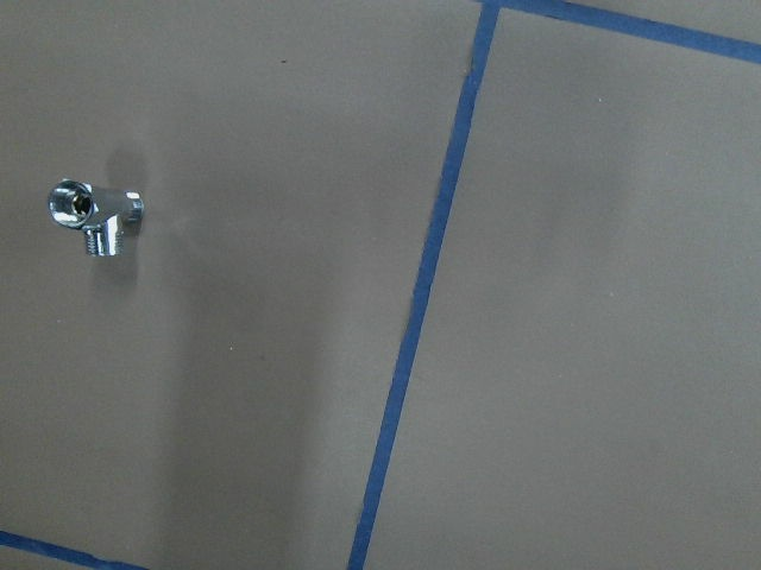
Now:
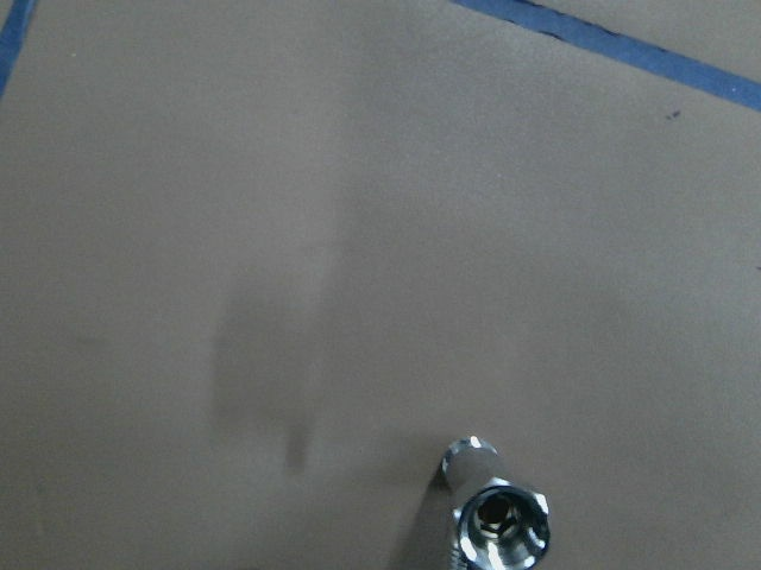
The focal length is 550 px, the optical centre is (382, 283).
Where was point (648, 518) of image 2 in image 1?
[236, 226]
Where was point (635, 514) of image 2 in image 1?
[228, 225]
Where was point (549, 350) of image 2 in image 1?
[163, 131]
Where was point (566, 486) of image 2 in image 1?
[185, 213]
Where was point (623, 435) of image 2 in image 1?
[214, 177]
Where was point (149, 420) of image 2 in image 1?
out of view
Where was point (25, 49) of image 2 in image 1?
out of view
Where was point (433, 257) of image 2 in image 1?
[85, 83]
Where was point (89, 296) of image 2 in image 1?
out of view
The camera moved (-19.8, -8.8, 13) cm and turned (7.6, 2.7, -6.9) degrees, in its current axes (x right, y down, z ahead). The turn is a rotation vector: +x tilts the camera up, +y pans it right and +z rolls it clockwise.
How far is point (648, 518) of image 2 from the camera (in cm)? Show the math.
Same point in image 1: (236, 226)
Lens distortion: small
Corrected for the turn = (236, 226) rotated by (-7.6, -2.7, 6.9) degrees = (213, 280)
Shift in x = 213 - 648 = -435 px
Pixels from centre = 213 - 382 = -169 px
Depth = (focal length · move right - pixels from centre · move ahead) / shift = (550 · (-19.8) - (-169) · 13) / (-435) = (-10890 - (-2197)) / (-435) = -8693 / (-435) = 20.0 cm
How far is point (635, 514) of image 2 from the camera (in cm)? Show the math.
Same point in image 1: (228, 225)
Lens distortion: small
Corrected for the turn = (228, 225) rotated by (-7.6, -2.7, 6.9) degrees = (205, 278)
Shift in x = 205 - 635 = -430 px
Pixels from centre = 205 - 382 = -177 px
Depth = (focal length · move right - pixels from centre · move ahead) / shift = (550 · (-19.8) - (-177) · 13) / (-430) = (-10890 - (-2301)) / (-430) = -8589 / (-430) = 20.0 cm
